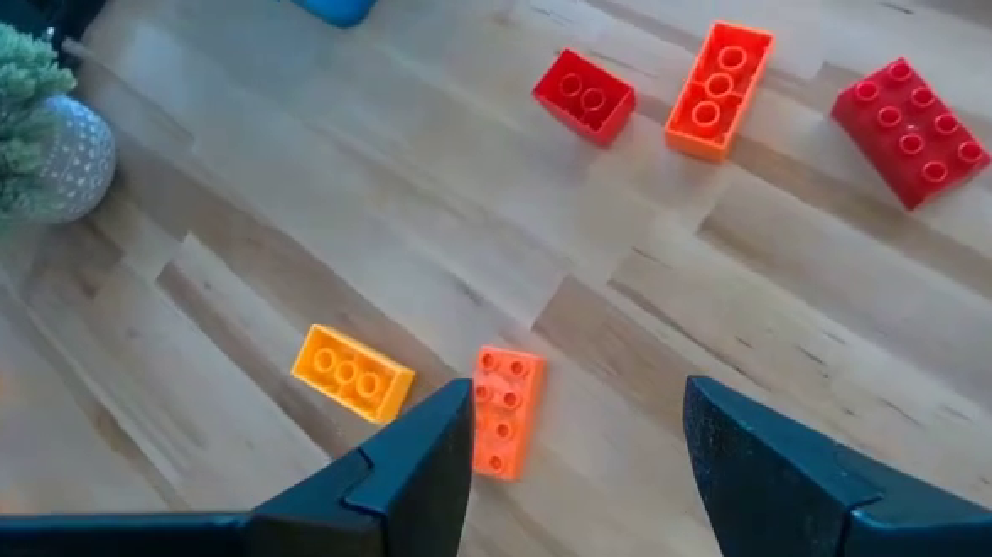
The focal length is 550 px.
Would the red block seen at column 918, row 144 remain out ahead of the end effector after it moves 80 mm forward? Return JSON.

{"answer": true}

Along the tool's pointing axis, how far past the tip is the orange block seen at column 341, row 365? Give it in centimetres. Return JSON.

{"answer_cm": 17.8}

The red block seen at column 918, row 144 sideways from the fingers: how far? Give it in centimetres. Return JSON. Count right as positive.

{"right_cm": 16.4}

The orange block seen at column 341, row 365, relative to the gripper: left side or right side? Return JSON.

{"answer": "left"}

